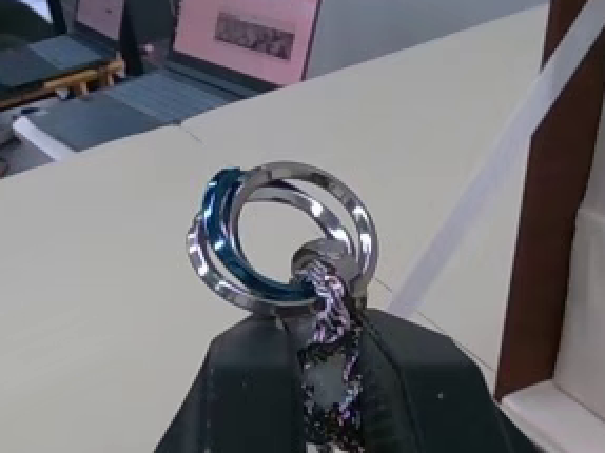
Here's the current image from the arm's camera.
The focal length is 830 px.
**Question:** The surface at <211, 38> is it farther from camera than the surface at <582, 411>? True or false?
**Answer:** true

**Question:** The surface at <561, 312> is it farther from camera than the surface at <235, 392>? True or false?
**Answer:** true

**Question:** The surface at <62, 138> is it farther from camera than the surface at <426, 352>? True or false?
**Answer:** true

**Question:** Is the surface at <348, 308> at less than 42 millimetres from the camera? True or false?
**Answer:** false

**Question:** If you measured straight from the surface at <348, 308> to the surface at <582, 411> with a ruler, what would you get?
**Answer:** Close to 176 millimetres.

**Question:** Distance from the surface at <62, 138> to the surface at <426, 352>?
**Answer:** About 1087 millimetres, straight-line.

